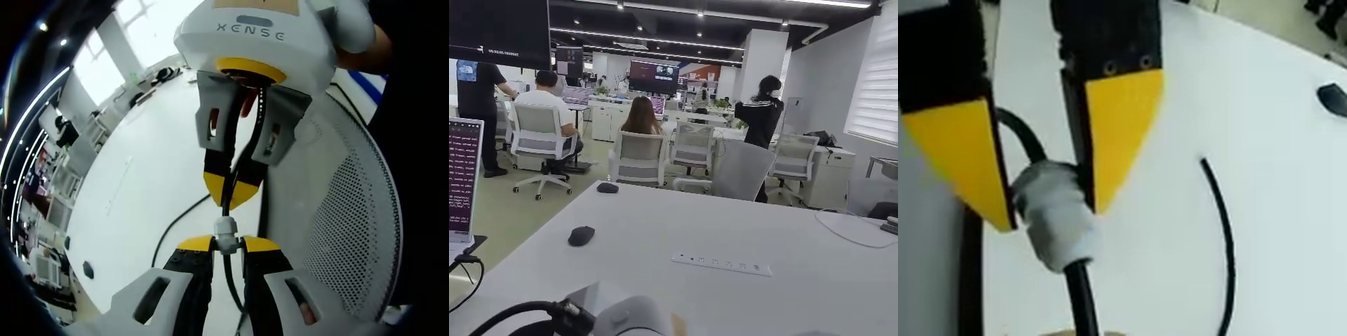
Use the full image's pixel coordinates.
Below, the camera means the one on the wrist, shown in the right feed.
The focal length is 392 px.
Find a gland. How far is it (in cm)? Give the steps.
Position in the image: (1056, 229)
Edges: (1026, 228), (1085, 203)
Apparent size = √((1085 - 1026)² + (228 - 203)²) = 64 px
True size ≈ 1.8 cm
Depth = focal length · true size / apparent size = 392 · 1.8 / 64 = 11.0 cm
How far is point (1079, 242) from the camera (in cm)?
10.1
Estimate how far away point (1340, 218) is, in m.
0.477
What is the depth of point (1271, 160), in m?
0.481
